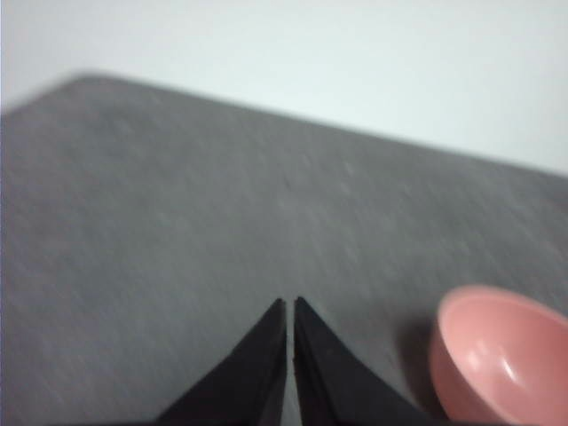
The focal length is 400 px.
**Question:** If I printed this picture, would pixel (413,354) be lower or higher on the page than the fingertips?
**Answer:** lower

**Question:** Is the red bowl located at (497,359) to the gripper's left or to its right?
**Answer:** right

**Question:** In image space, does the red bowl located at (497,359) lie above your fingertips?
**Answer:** no

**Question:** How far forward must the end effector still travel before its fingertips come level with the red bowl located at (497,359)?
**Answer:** 12.7 cm

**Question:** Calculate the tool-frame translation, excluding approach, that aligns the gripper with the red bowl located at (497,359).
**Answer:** 14.5 cm right, 12.6 cm down

